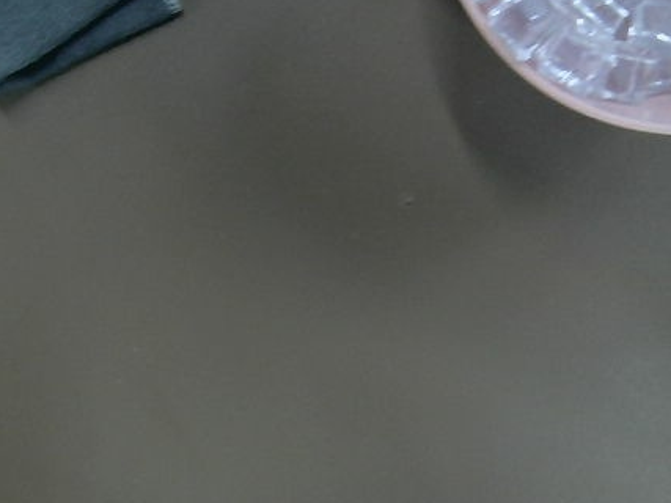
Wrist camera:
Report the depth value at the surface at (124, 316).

16.2 in.

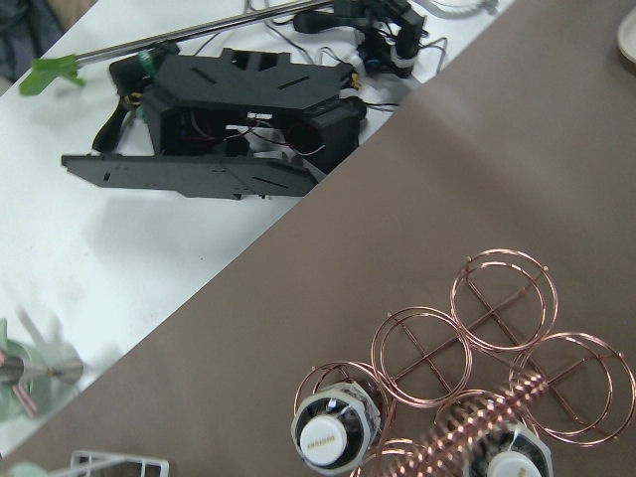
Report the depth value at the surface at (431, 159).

22.1 in.

